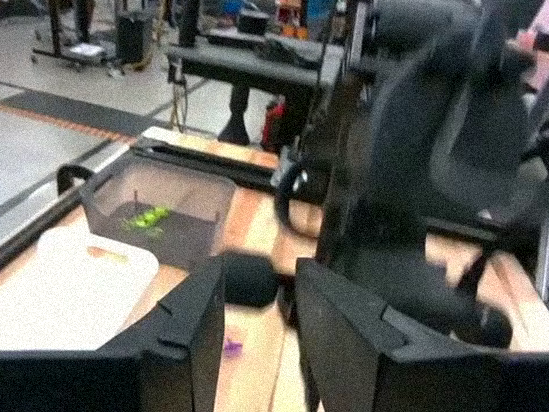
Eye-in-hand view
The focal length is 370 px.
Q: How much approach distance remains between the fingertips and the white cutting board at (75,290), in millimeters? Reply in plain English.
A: I'd say 291 mm.
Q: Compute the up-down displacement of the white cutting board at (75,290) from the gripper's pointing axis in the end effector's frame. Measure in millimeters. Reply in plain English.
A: 191 mm down relative to the gripper axis.
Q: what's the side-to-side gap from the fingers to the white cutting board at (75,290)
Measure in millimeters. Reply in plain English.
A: Roughly 195 mm to the left for the white cutting board at (75,290).
